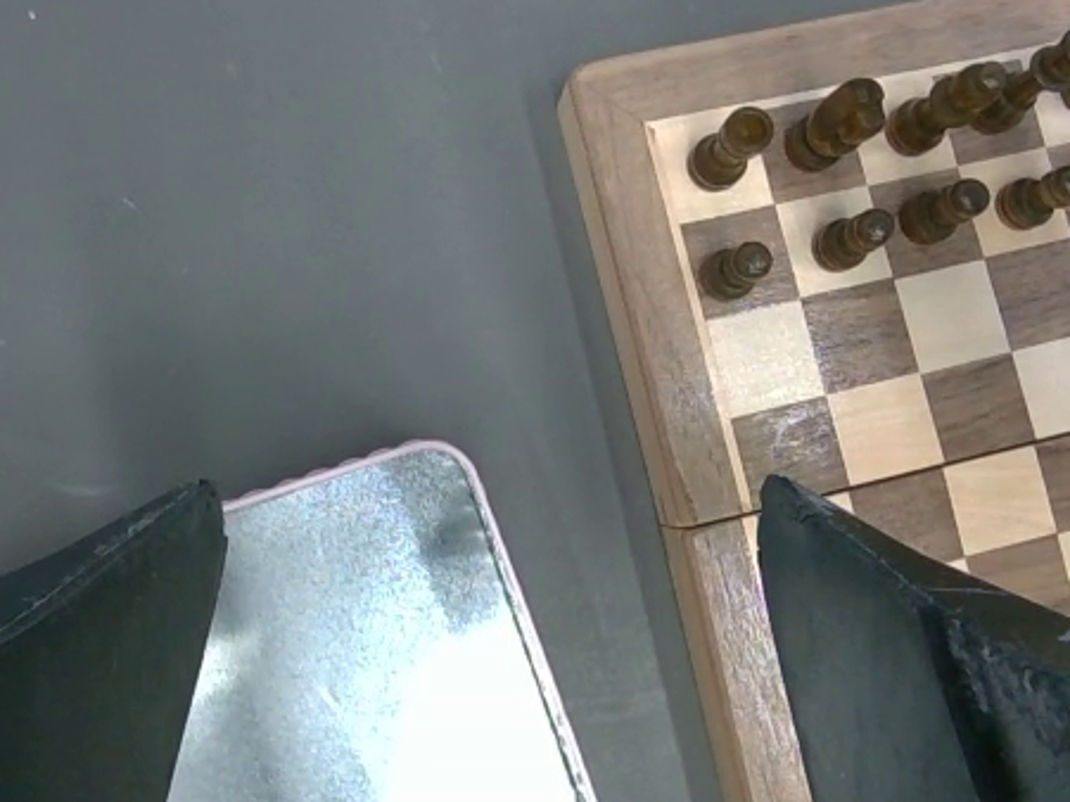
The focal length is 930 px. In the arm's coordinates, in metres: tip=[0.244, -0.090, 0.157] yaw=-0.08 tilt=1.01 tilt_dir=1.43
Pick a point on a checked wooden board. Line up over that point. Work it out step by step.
Checked wooden board: at (1002, 390)
Going straight down, the gripper lands at: (451, 509)
Error right in the image ≈ 0.167 m
Error up in the image ≈ 0.034 m
Image right, in the arm's axes = (cos(yaw), sin(yaw)) = (cos(-0.08), sin(-0.08)) = (0.997, -0.080)
Image up, in the arm's axes = (-sin(yaw), cos(yaw)) = (0.080, 0.997)
Move = error right × image right + error up × image up = 0.167 × (0.997, -0.080) + 0.034 × (0.080, 0.997) = (0.169, 0.021) m
Goal = tip + move = (0.244, -0.090) + (0.169, 0.021) = (0.413, -0.069) m
Length of the move = √(0.169² + 0.021²) = 0.170 m
Lined up already (within 0.02 m)? 0.170 ≥ 0.02, so no
